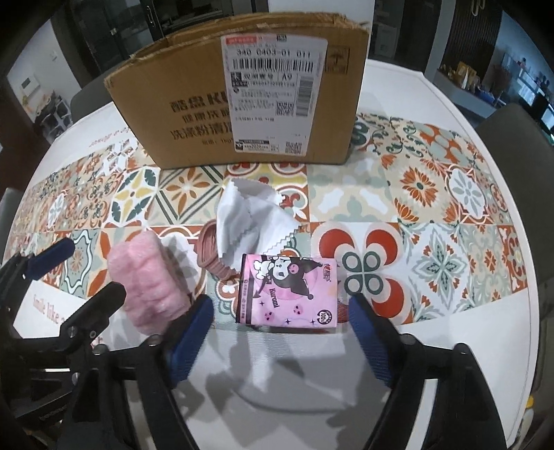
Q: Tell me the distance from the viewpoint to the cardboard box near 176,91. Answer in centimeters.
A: 13.4 centimeters
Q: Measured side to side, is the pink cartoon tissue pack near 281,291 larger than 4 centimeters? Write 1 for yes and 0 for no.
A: 1
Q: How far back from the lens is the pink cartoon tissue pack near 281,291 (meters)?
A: 0.145 meters
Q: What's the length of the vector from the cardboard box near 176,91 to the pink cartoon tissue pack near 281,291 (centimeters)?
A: 18.6 centimeters
